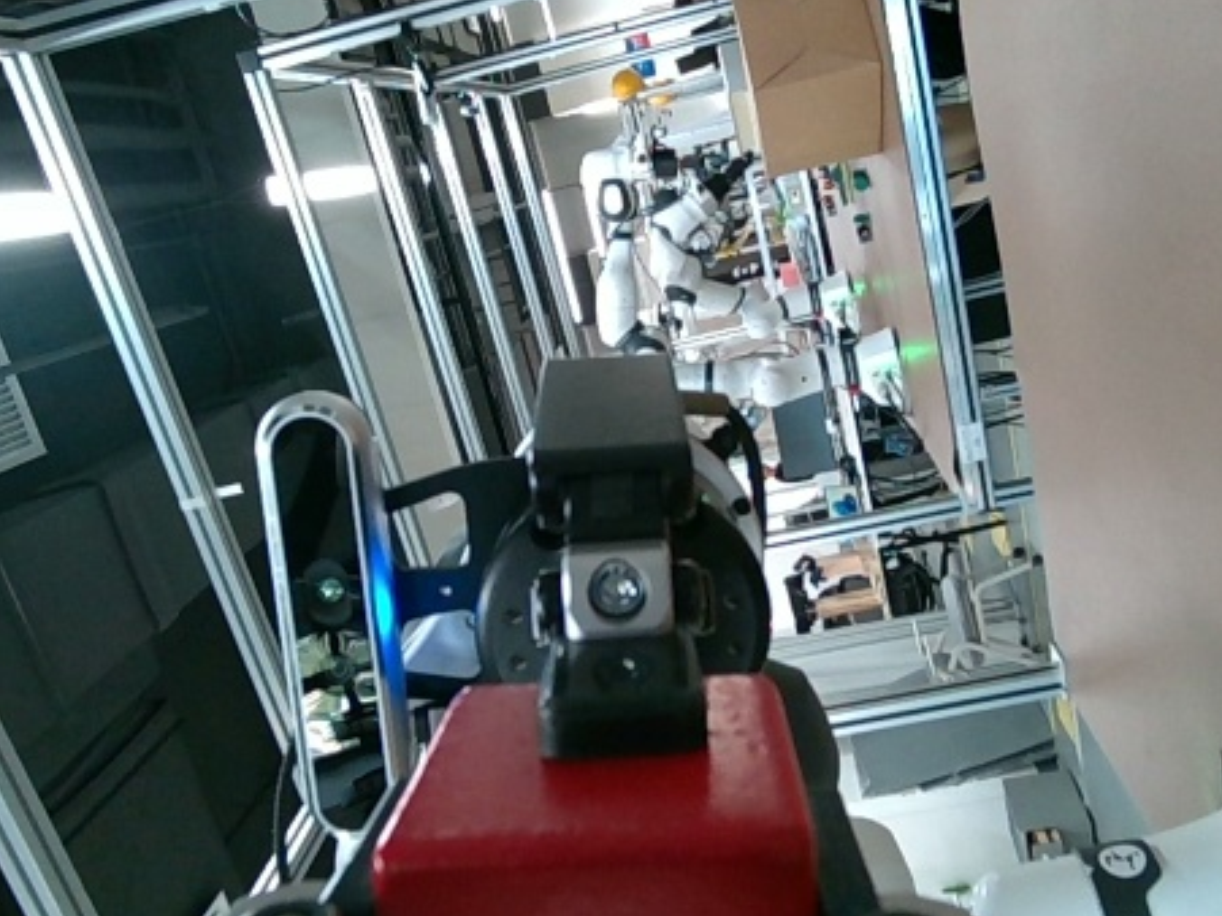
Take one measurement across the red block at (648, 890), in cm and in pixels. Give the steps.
Physical size ≈ 5.0 cm
Endpoints: (378, 902), (814, 883)
Size in the image = sqrt((814 - 378)^2 + (902 - 883)^2) = 436 px
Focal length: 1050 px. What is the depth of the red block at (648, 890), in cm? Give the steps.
Distance from the camera = focal length * physical size / size in the image = 1050 * 5.0 / 436 = 12.0 cm
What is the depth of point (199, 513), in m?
1.51
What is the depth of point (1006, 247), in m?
1.32
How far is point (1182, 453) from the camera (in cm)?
86.5
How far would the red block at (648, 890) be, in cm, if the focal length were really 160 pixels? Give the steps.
Distance from the camera = focal length * physical size / size in the image = 160 * 5.0 / 436 = 1.8 cm
